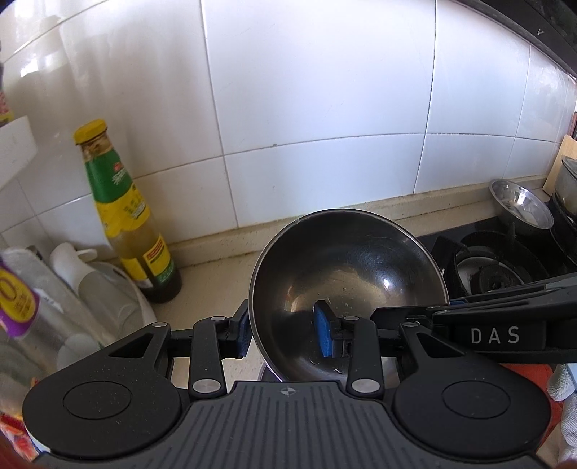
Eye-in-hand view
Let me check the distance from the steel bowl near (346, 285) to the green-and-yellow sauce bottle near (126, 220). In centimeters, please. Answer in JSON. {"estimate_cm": 25.0}
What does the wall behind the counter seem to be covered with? Glossy white tiles
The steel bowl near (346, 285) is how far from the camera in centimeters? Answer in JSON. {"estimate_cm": 16.5}
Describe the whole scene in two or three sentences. A black gripper reaches in from the bottom of the view, with a dark, shiny round vessel at its jaws, over a kitchen counter. Clear containers and a tall bottle with a yellow cap stand on the left, and a black stove with metal bowls is on the right. White tiles cover the wall behind.
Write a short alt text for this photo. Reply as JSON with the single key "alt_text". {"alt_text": "A black gripper with a dark round vessel at its jaws above a kitchen counter, with bottles on the left and a stove on the right."}
